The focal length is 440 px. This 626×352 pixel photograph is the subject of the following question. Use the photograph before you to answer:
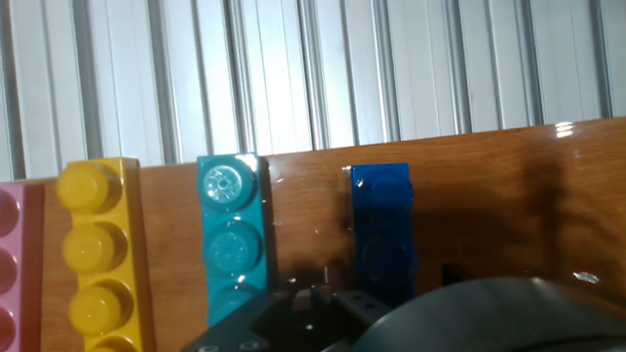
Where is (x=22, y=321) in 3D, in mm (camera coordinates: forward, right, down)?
(245, -165, 79)

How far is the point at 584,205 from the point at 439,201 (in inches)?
3.60

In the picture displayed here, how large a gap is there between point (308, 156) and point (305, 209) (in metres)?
0.032

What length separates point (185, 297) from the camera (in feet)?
0.869

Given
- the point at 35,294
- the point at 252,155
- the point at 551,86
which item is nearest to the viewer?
the point at 252,155

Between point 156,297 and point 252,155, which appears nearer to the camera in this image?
point 252,155

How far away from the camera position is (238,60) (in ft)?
0.885

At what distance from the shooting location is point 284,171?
0.270 m

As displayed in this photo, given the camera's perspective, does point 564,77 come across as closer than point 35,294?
No

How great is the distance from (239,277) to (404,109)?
14.1 centimetres

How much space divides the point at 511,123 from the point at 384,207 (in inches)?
4.45

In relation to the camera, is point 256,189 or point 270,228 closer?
point 256,189

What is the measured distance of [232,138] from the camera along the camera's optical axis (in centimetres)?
27.0

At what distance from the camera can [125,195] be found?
24.6 centimetres

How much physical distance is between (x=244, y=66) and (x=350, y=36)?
6.8cm

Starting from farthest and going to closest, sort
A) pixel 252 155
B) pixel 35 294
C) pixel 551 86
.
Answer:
pixel 551 86
pixel 35 294
pixel 252 155

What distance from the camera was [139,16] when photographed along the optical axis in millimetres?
267

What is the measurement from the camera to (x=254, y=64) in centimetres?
27.0

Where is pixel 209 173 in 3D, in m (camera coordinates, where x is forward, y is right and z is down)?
(0.213, -0.053, -0.002)

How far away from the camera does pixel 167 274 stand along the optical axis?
0.265 meters

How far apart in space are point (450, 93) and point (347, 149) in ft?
0.239

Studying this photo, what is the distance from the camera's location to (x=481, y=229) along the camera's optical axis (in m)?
0.274

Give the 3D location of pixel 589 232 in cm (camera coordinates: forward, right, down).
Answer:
(27.8, 16.9, 3.4)
